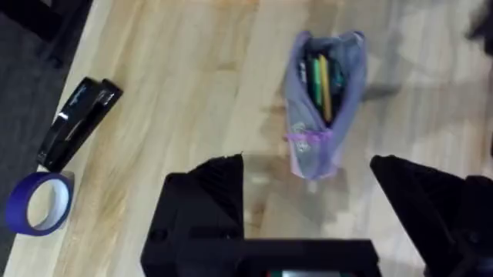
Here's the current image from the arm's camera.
**Give the true size of the black stapler seen at (x=95, y=96) along its longest axis. Answer in a sentence.**
Taking its longest dimension, the black stapler seen at (x=95, y=96) measures about 0.175 m.

**Judging by the image, how wide do you think the black stapler seen at (x=95, y=96) is? Answer in a sentence.**
The width of the black stapler seen at (x=95, y=96) is 0.060 m.

**hey which is further back, the black stapler seen at (x=95, y=96) or the tape roll seen at (x=18, y=202)
Answer in a sentence.**
Between the tape roll seen at (x=18, y=202) and the black stapler seen at (x=95, y=96), the one that lies farther from the camera is the black stapler.

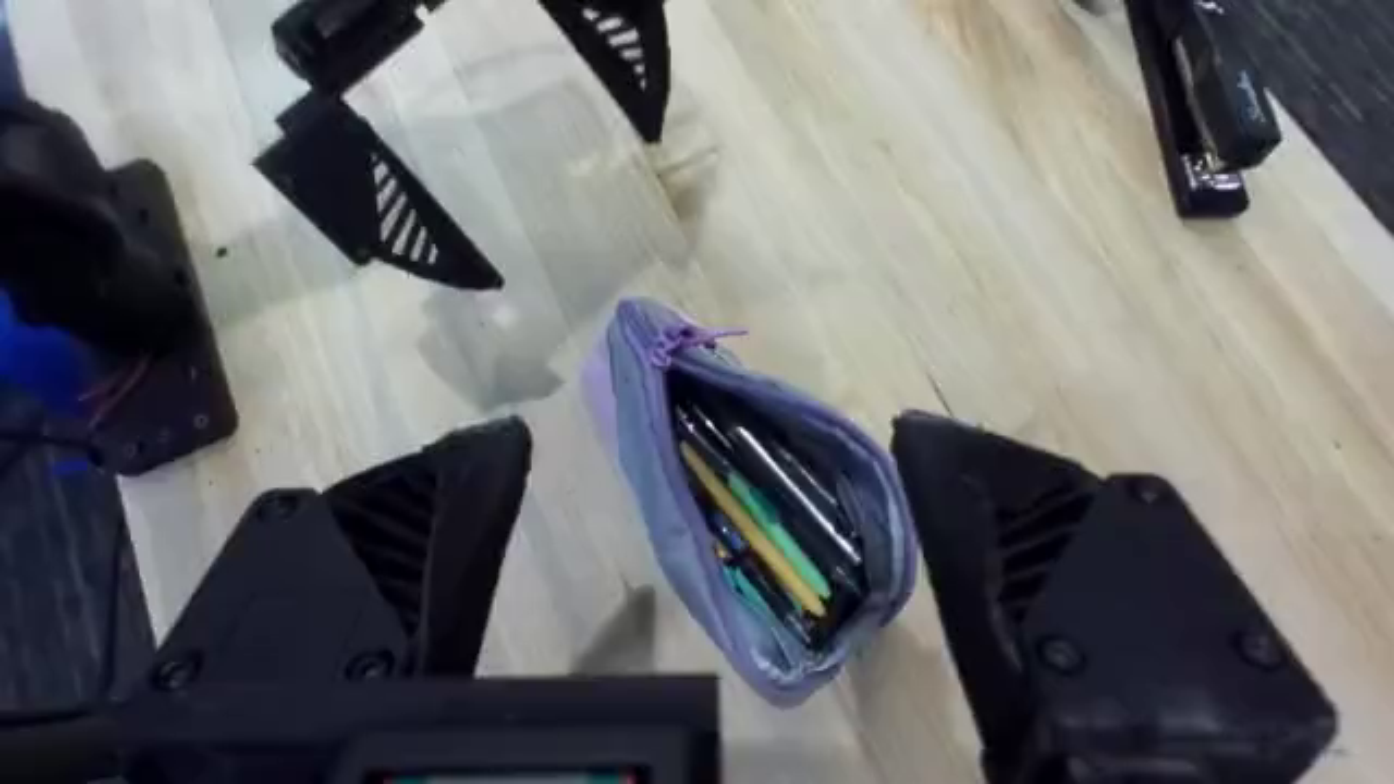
**Give the true size of the bag seen at (x=661, y=356) along its longest axis. Answer in a sentence.**
Taking its longest dimension, the bag seen at (x=661, y=356) measures about 0.203 m.

**Judging by the image, how wide do you think the bag seen at (x=661, y=356) is? Tell me briefly.**
The width of the bag seen at (x=661, y=356) is 0.101 m.

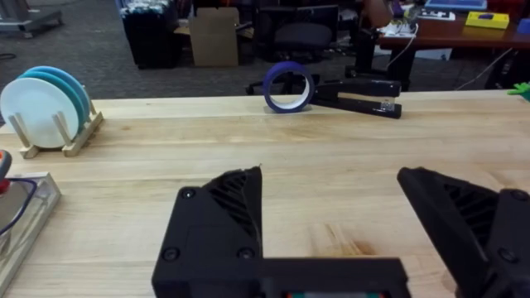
**Judging by the image, how wide do you think the tape roll seen at (x=286, y=66) is? Answer in a sentence.**
The width of the tape roll seen at (x=286, y=66) is 0.096 m.

